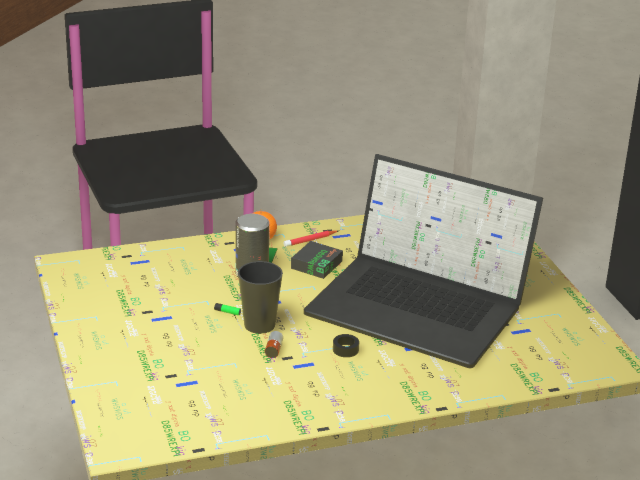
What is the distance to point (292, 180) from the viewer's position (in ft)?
15.48

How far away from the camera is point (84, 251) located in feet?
8.92

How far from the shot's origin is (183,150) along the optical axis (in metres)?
3.86

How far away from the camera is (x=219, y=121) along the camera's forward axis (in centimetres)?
512.2

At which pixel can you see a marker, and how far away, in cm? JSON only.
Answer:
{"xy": [308, 238], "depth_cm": 277.6}

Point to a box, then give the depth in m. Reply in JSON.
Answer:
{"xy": [316, 259], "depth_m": 2.668}

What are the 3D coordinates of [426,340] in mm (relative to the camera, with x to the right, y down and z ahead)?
(195, 184, 2460)

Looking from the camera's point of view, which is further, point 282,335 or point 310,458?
point 310,458

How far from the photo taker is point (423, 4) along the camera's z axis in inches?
248.63

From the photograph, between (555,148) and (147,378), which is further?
(555,148)

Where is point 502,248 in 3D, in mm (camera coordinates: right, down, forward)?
(348, 16, 2570)

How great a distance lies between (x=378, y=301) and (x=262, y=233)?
10.15 inches

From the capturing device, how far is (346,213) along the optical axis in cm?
452.3

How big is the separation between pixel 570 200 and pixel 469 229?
214.6 centimetres

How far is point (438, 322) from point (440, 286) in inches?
5.06

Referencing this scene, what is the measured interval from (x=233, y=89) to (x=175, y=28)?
156.9 centimetres

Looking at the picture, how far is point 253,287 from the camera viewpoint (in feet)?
7.94

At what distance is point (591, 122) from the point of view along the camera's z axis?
17.139 ft

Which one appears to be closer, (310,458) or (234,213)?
(310,458)
